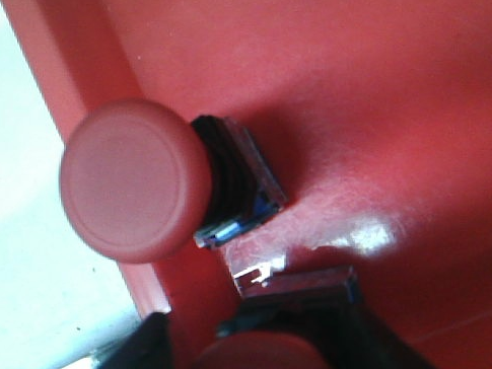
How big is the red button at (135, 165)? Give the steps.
Real span: about 3.7 cm
Opposite edges: (135, 100), (135, 262)
Apparent span = 262 - 100 = 162 px
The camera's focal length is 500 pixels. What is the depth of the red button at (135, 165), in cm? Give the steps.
Depth = focal length * real span / apparent span = 500 * 3.7 / 162 = 11.4 cm
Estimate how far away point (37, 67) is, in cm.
17.6
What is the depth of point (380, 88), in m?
0.172
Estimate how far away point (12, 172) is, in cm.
21.9
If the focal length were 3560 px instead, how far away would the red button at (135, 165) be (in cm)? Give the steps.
Depth = focal length * real span / apparent span = 3560 * 3.7 / 162 = 81.3 cm
